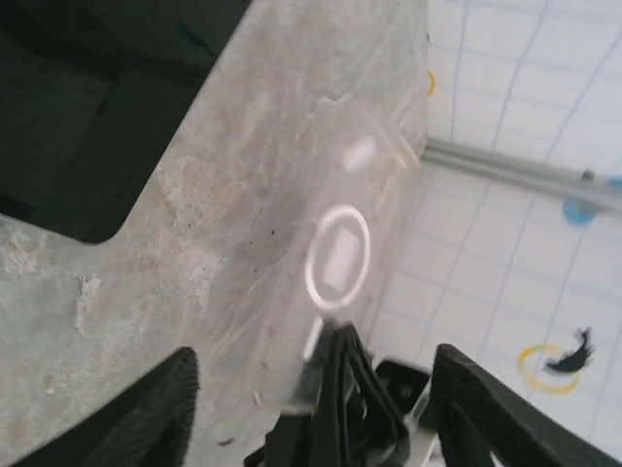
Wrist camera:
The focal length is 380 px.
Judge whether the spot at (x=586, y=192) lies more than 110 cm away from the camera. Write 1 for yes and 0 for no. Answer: 0
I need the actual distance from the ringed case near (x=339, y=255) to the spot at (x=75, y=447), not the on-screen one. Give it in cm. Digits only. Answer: 14.9
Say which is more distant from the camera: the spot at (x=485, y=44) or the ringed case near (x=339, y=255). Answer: spot at (x=485, y=44)
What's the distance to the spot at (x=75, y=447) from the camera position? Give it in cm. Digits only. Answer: 5.4
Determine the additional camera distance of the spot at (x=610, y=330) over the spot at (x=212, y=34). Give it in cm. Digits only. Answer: 41.4
